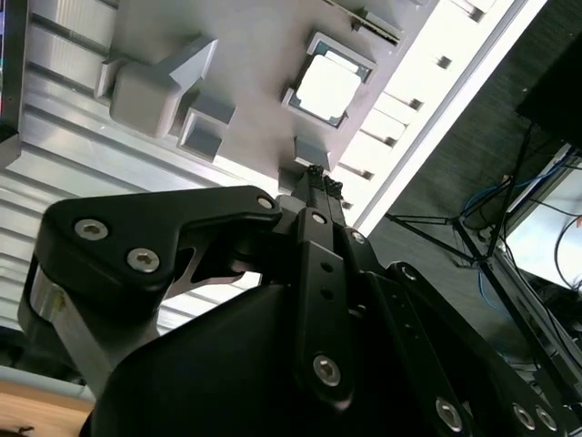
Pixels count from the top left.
1. Is pixel (162, 286) out past 3 centimeters from the camera?
Yes
2. Tell me the distance from the viewpoint to pixel (279, 184). Use a full sentence.
Relative to the camera, pixel (279, 184) sits at a depth of 32.7 centimeters.
3. distance from camera to pixel (489, 48)? Use a full sentence.
The scene depth at pixel (489, 48) is 29.7 centimeters.
4. Estimate depth: pixel (415, 212). Use a full sentence.
The z-distance from the camera to pixel (415, 212) is 138.5 centimeters.
5. Assess if pixel (195, 268) is at a larger distance from the camera than pixel (508, 408).
Yes
6. What's the depth to pixel (342, 19)? Use a full sentence.
Looking through the camera, pixel (342, 19) is about 27.9 centimeters away.
